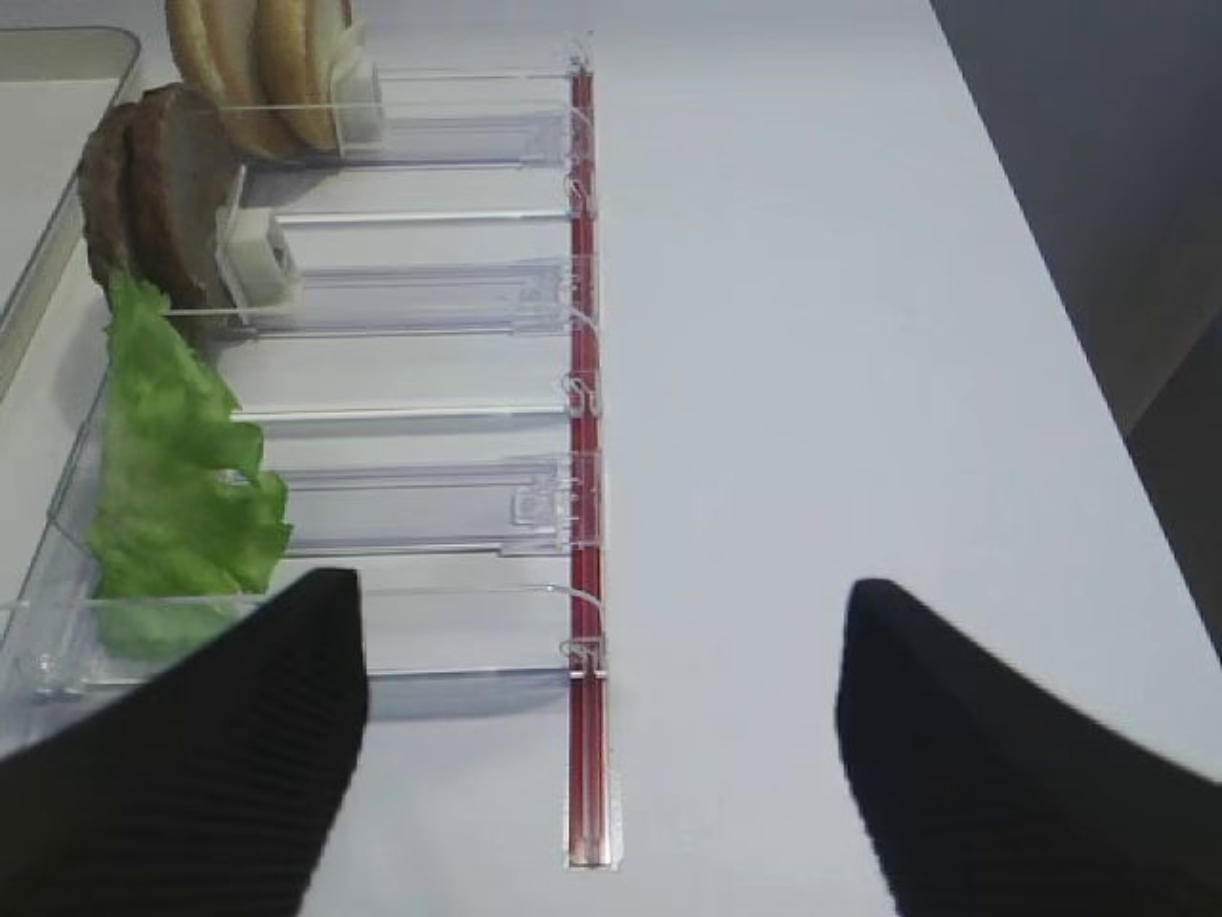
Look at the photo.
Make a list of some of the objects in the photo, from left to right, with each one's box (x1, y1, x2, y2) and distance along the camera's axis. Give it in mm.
1. metal tray: [0, 27, 141, 397]; 489 mm
2. brown burger patty: [78, 103, 139, 290]; 305 mm
3. green lettuce leaf: [90, 275, 292, 661]; 272 mm
4. brown burger patty: [130, 84, 239, 309]; 334 mm
5. bread bun slice: [166, 0, 302, 159]; 378 mm
6. bread bun slice: [256, 0, 353, 151]; 388 mm

